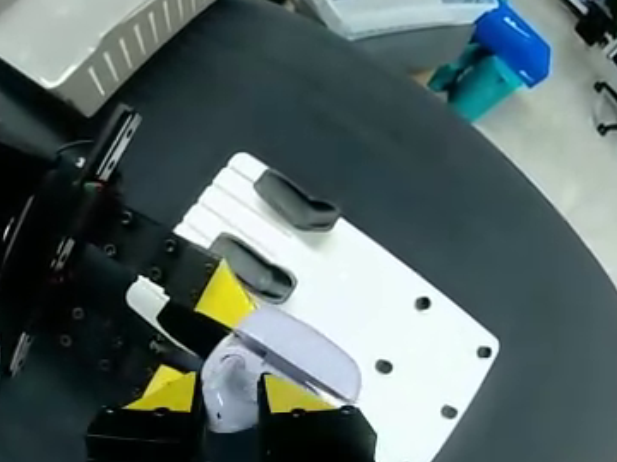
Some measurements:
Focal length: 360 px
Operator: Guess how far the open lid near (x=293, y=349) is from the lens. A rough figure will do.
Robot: In this image, the depth of the open lid near (x=293, y=349) is roughly 107 millimeters.
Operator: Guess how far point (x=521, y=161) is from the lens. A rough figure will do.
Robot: In this image, the depth of point (x=521, y=161) is roughly 1344 millimeters.
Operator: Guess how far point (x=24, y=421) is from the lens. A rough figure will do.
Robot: In this image, the depth of point (x=24, y=421) is roughly 216 millimeters.
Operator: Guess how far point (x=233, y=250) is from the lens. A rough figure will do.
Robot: In this image, the depth of point (x=233, y=250) is roughly 251 millimeters.
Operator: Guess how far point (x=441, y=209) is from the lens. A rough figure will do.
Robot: In this image, the depth of point (x=441, y=209) is roughly 325 millimeters.
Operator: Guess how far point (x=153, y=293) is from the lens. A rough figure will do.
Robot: In this image, the depth of point (x=153, y=293) is roughly 261 millimeters.
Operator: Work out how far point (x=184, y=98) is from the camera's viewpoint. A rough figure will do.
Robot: The distance from the camera to point (x=184, y=98) is 315 millimeters.
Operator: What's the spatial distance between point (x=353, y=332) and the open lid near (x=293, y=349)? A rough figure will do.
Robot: Taking depth into account, point (x=353, y=332) and the open lid near (x=293, y=349) are 181 millimeters apart.
